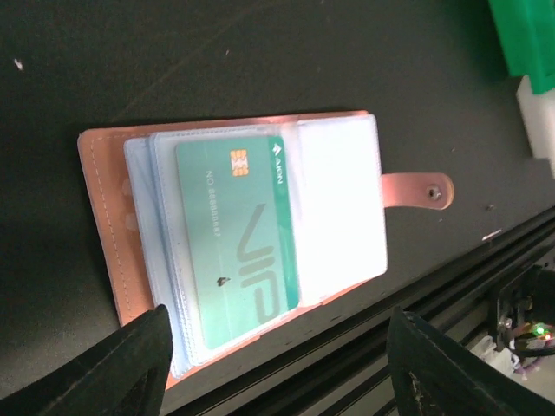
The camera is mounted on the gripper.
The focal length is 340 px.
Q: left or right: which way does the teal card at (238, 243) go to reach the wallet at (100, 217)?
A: left
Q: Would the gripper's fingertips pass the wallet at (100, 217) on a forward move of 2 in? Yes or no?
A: yes
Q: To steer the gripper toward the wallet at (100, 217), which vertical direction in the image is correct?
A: up
